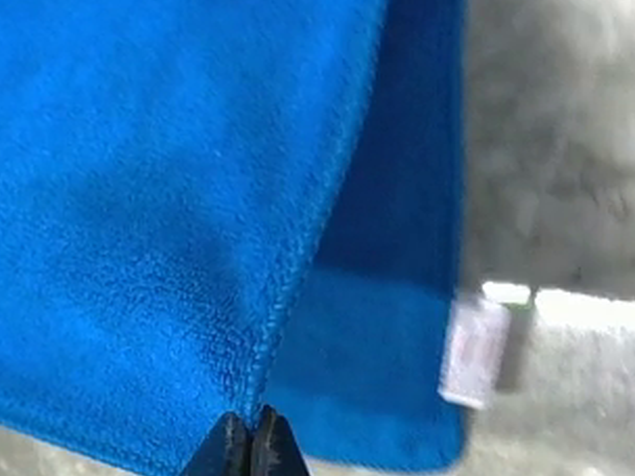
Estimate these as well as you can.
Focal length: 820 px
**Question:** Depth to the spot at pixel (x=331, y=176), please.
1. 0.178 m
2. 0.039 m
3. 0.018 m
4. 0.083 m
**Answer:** 1. 0.178 m

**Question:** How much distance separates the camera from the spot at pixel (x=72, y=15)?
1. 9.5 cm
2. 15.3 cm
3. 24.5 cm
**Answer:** 3. 24.5 cm

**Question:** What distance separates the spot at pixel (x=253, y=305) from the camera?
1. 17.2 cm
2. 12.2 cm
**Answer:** 1. 17.2 cm

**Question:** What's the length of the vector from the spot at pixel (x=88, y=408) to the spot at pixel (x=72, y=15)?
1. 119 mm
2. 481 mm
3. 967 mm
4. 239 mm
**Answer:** 1. 119 mm

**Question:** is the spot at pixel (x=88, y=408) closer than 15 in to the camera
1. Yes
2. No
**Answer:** 1. Yes

